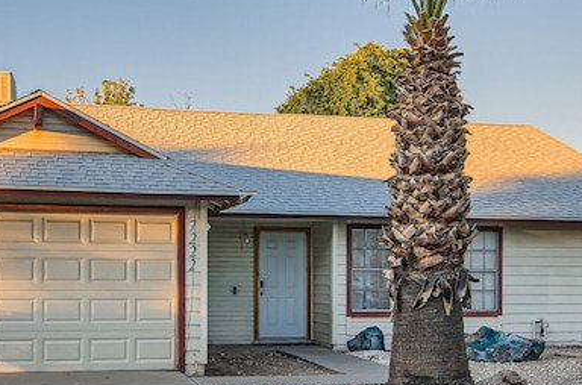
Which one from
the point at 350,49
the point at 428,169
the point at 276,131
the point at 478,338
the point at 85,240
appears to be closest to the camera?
the point at 428,169

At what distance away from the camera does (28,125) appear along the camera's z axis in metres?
12.0

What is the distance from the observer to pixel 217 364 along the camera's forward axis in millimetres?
13338

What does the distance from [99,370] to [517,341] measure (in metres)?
6.80

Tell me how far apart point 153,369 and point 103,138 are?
3414mm

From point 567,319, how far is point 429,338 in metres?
8.44

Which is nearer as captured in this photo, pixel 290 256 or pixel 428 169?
pixel 428 169

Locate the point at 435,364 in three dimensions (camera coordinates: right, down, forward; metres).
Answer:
(1.57, 1.87, 9.43)

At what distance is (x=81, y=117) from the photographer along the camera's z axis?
12073 mm

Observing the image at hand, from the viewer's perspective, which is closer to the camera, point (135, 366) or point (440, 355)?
point (440, 355)

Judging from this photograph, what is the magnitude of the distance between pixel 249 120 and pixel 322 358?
23.3 feet

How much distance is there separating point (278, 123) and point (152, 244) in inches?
314

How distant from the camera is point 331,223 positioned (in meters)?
15.6

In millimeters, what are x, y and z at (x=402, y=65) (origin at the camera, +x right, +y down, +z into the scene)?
(1285, -1466, 9903)

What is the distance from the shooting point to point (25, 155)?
468 inches

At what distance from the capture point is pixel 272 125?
63.9 ft

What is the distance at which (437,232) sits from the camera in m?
9.35

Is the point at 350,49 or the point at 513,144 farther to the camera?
the point at 350,49

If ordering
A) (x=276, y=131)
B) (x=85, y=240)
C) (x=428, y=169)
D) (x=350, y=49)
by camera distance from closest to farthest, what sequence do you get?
1. (x=428, y=169)
2. (x=85, y=240)
3. (x=276, y=131)
4. (x=350, y=49)

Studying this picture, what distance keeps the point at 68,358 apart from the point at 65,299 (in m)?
0.82

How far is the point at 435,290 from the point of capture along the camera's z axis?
30.6 ft

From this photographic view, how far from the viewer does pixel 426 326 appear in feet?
31.0

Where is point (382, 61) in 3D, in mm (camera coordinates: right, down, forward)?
(3771, -5412, 35241)
